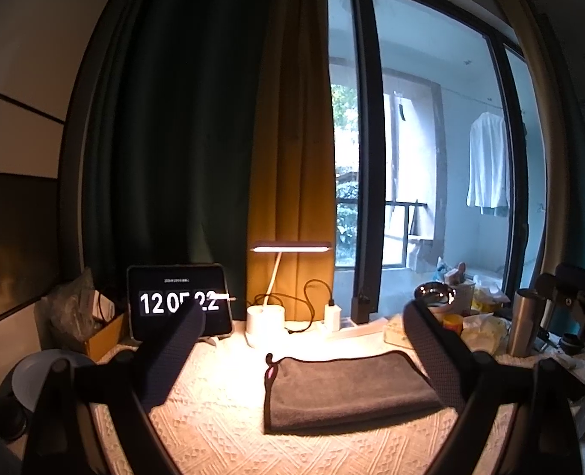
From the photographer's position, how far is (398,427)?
0.297m

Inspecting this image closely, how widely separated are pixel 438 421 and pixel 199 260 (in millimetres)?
616

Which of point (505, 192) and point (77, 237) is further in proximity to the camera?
point (505, 192)

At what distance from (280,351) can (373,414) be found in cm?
27.7

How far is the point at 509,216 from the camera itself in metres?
0.948

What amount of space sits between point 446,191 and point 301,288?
211.6cm

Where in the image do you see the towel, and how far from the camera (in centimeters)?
(348, 388), 40.8 centimeters

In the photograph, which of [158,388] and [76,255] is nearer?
[158,388]

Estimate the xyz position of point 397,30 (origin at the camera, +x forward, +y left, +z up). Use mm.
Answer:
(871, -488, 974)

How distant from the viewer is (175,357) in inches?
3.22

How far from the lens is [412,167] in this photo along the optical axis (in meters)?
2.247

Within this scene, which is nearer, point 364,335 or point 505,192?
point 364,335

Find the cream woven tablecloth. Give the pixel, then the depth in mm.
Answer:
(225,445), 267 mm

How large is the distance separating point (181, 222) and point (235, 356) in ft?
1.107

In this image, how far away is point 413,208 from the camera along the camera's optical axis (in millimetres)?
2454

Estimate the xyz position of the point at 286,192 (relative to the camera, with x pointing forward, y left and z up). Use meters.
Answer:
(0.617, 0.014, 0.106)

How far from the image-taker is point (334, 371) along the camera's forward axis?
1.518 ft

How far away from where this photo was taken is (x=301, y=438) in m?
0.293

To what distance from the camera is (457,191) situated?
6.689 feet
